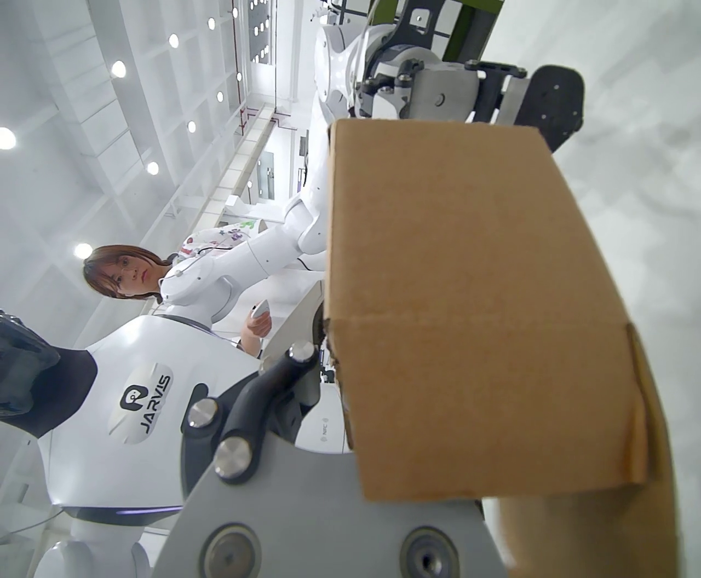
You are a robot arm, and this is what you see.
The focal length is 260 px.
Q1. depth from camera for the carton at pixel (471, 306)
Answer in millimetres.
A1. around 60 millimetres

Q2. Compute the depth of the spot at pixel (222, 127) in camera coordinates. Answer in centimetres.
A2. around 613.6 centimetres

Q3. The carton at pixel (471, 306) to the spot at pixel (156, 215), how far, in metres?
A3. around 6.493 metres

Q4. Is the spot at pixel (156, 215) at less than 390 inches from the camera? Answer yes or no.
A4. yes

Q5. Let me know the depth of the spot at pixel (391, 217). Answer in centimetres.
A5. around 7.2 centimetres

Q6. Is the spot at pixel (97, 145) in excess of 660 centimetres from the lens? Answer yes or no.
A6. no

